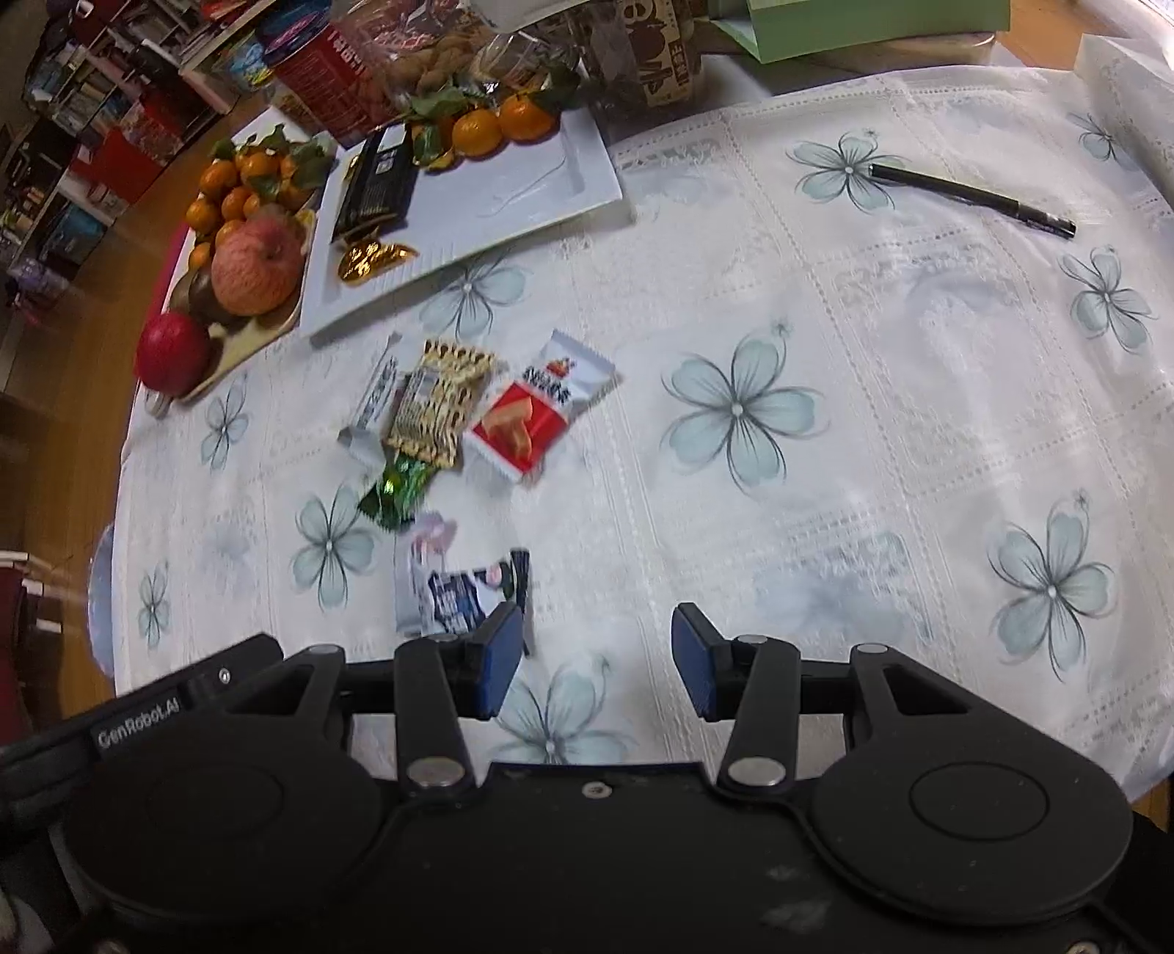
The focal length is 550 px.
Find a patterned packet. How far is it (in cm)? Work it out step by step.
Pixel: (564, 379)
Endpoints: (492, 463), (588, 349)
Apparent size = sqrt((588 - 492)**2 + (463 - 349)**2) = 149 px
True size ~ 7.9 cm
Distance = focal length * true size / apparent size = 550 * 7.9 / 149 = 29.2 cm
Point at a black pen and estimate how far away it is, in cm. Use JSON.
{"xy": [886, 173], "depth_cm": 26.4}
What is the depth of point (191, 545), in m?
0.362
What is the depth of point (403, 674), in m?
0.080
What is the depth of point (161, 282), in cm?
52.8
